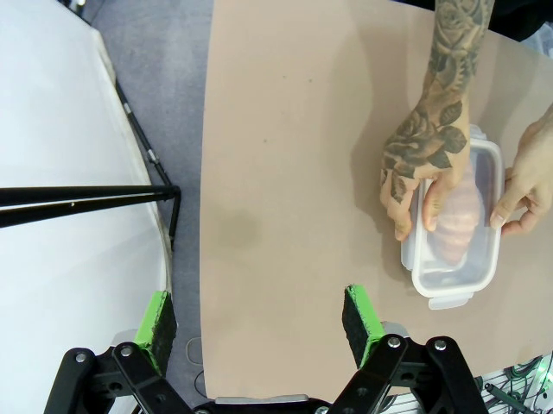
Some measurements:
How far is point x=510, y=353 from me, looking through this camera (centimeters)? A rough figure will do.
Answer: 41 cm
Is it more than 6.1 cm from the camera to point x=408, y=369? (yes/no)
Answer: yes
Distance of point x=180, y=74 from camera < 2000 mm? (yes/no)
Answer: yes
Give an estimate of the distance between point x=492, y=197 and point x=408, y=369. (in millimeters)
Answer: 339 mm
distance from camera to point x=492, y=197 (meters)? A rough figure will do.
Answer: 0.33 m
